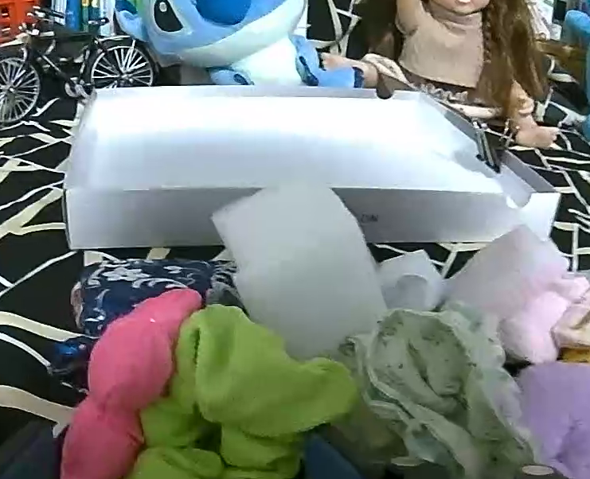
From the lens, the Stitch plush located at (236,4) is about 18.5 inches away.
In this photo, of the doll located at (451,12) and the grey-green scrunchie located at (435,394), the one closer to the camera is the grey-green scrunchie.
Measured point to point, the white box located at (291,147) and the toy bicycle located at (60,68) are 9.8 inches apart.
